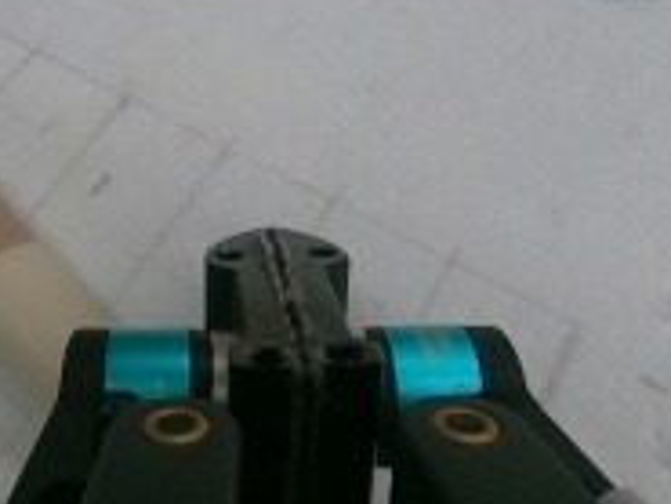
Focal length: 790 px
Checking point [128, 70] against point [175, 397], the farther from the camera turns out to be point [128, 70].
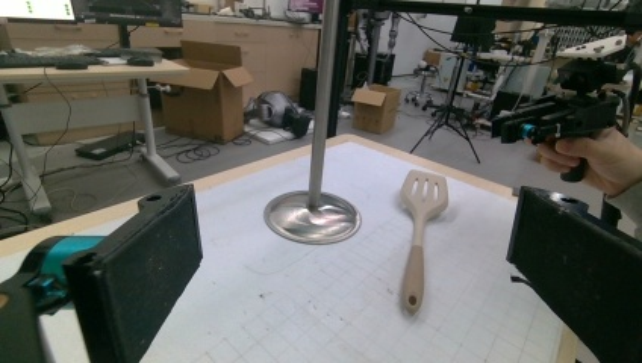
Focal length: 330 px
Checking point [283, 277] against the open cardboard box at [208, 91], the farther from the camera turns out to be the open cardboard box at [208, 91].
